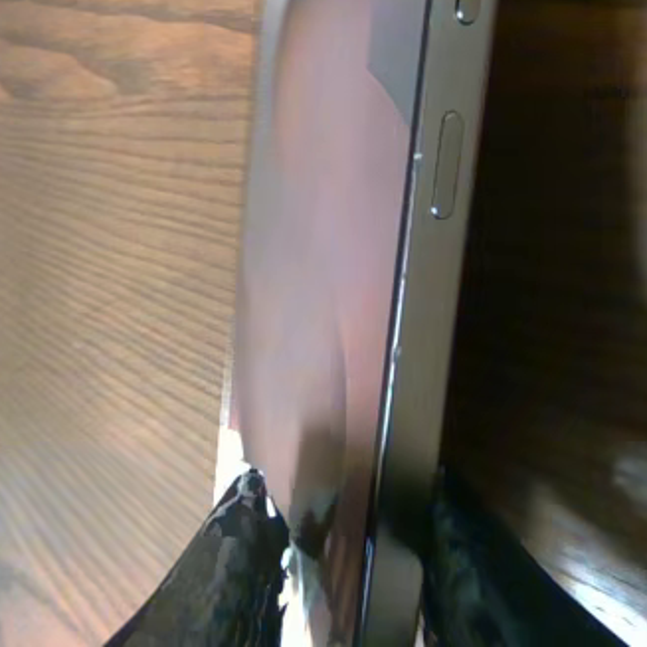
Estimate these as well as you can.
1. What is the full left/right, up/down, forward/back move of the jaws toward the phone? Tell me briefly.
0.1 in to the left, 1.4 in up and 0.4 in forward.
